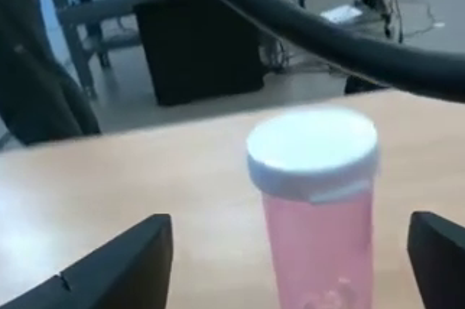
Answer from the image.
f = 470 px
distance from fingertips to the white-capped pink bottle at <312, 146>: 0.028 metres
